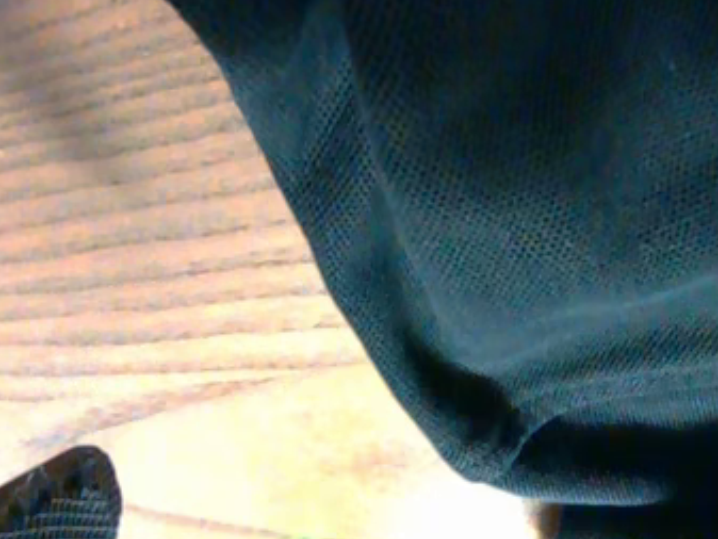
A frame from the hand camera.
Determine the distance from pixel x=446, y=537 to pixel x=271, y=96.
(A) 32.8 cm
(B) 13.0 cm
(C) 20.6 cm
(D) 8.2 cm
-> (B) 13.0 cm
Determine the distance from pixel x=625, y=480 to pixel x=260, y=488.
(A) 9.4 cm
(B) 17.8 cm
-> (A) 9.4 cm
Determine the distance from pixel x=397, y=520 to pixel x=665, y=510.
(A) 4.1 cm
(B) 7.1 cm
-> (B) 7.1 cm
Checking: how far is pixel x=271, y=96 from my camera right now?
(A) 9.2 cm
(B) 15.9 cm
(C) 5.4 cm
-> (A) 9.2 cm
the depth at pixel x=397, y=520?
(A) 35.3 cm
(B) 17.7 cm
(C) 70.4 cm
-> (B) 17.7 cm
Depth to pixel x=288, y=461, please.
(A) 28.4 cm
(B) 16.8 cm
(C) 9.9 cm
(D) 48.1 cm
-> (B) 16.8 cm
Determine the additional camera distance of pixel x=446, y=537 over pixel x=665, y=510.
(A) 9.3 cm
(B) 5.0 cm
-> (B) 5.0 cm
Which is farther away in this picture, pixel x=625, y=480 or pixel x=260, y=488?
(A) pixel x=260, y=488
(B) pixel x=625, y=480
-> (A) pixel x=260, y=488
